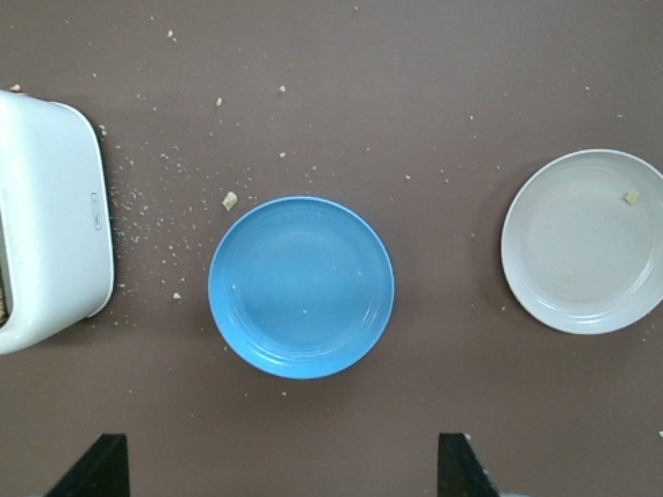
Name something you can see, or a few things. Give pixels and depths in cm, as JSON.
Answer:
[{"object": "blue plate", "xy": [302, 285], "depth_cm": 57.8}, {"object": "beige plate", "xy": [593, 242], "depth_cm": 57.9}, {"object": "white toaster", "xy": [44, 220], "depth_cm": 42.9}]

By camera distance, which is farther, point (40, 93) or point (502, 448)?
point (502, 448)

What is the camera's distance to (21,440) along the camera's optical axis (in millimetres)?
598

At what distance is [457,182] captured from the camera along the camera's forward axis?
57.4 centimetres

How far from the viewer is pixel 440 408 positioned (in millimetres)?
607

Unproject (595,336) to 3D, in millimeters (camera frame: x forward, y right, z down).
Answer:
(599, 298, 99)

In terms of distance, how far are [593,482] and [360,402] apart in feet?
0.961

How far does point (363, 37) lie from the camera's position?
1.811ft

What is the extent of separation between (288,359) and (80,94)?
1.189 ft

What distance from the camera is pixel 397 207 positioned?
576 mm

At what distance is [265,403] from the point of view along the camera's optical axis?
60.0 centimetres

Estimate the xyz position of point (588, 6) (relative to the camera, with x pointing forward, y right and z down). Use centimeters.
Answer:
(55.4, 27.1, -25.5)

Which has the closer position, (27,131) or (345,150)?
(27,131)

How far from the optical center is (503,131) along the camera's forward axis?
1.864 feet

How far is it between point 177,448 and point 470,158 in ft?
1.533

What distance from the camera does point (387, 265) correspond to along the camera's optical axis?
0.563 m

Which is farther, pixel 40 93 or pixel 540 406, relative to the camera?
pixel 540 406

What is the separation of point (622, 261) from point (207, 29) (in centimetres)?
51.3
